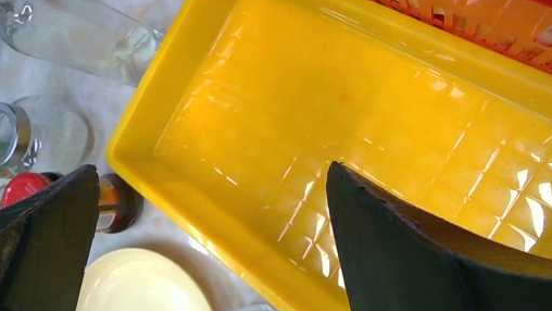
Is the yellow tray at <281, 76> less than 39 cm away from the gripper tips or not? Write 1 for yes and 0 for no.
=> 1
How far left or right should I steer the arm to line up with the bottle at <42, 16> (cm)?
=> Lining my fingers up with the bottle at <42, 16> takes a sideways move of 13.4 cm to the left.
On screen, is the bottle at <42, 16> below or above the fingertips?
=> In the camera image, the bottle at <42, 16> is above the fingertips.
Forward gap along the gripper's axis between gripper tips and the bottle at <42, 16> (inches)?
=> Measured along the approach axis, the fingertips are short of the bottle at <42, 16> by 7.3 in.
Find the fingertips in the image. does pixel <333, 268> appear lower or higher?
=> In the image, pixel <333, 268> appears lower than the fingertips.
